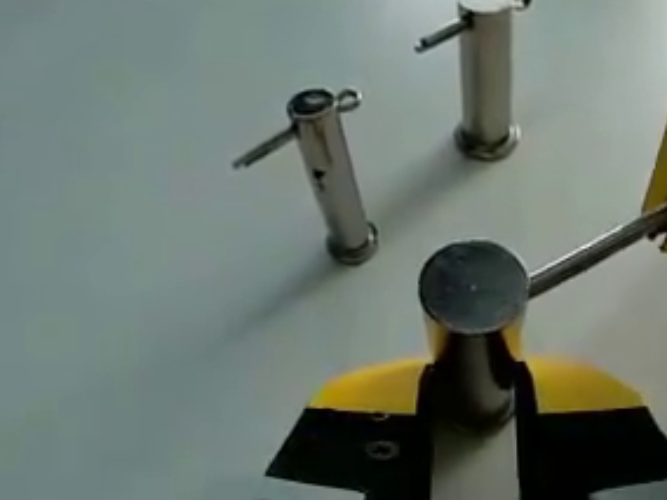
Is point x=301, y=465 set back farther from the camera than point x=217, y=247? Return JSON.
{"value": false}
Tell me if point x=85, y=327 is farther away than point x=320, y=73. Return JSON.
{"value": false}
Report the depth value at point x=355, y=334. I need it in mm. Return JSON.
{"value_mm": 158}
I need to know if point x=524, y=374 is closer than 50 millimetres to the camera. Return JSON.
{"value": false}
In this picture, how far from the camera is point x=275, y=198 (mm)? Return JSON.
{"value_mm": 200}
